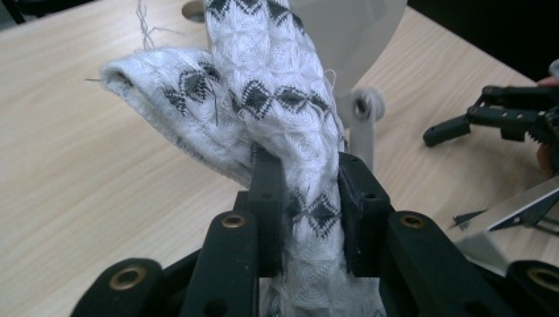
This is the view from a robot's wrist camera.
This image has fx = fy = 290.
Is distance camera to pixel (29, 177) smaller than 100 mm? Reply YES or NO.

NO.

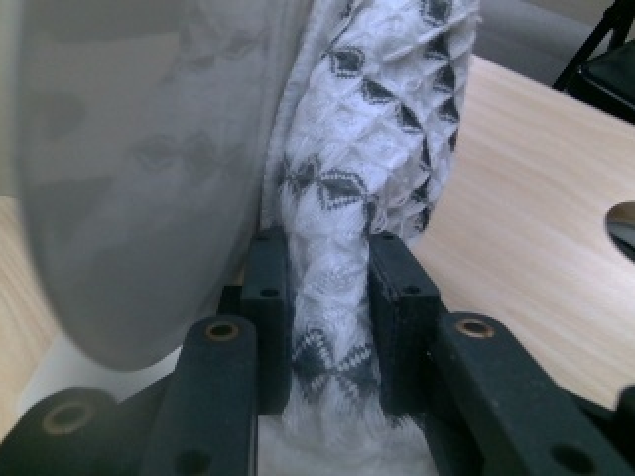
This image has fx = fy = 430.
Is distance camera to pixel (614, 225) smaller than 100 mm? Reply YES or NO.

NO.

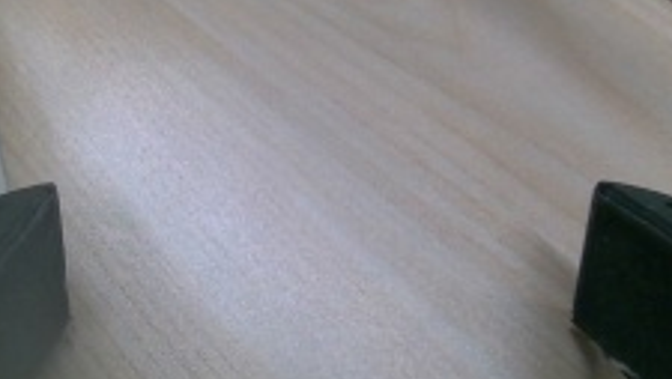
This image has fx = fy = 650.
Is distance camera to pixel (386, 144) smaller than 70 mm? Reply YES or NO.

NO.

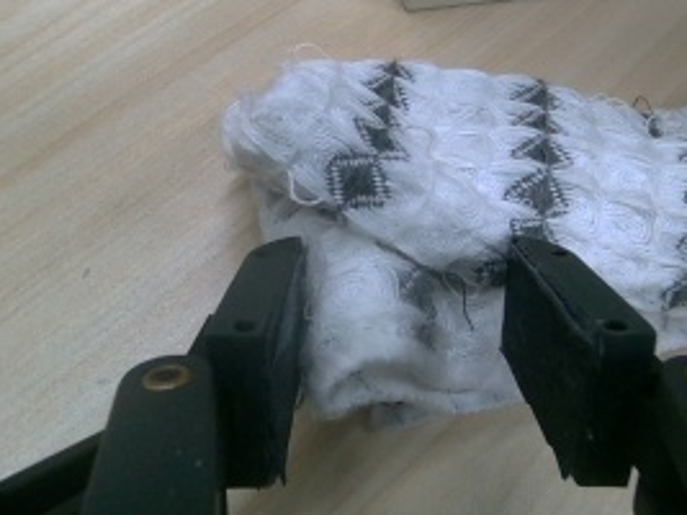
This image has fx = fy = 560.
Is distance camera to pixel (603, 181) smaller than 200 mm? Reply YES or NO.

YES.

